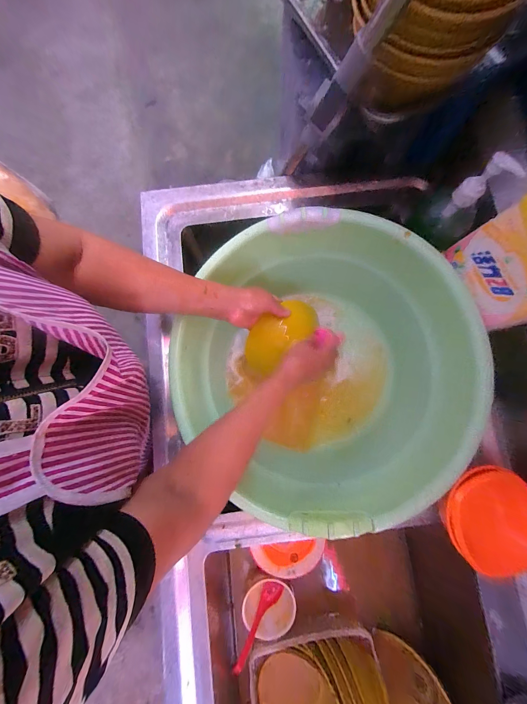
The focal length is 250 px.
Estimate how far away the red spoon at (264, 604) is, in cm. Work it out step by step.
Opposite edges: (278, 582), (232, 672)
Real span across the line of sight ≈ 21.4 cm
Span in the image = sqrt((278 - 232)^2 + (672 - 582)^2) = 101 px
Distance from the camera = focal length * real span / span in the image = 250 * 21.4 / 101 = 53.0 cm
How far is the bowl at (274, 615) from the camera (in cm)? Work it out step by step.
Opposite edges: (269, 578), (269, 642)
Real span across the line of sight ≈ 13.9 cm
Span in the image = 642 - 578 = 64 px
Distance from the camera = focal length * real span / span in the image = 250 * 13.9 / 64 = 54.3 cm
